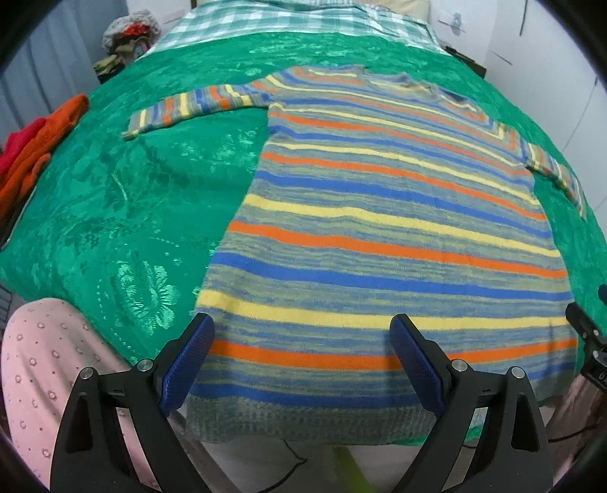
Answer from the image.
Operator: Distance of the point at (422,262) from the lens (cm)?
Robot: About 15.2cm.
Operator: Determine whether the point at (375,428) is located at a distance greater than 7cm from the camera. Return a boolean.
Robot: True
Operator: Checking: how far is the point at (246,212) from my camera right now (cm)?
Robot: About 17.0cm.
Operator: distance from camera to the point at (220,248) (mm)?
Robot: About 151mm.
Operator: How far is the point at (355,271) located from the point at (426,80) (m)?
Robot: About 0.493m.
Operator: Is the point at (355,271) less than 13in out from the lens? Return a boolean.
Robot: True
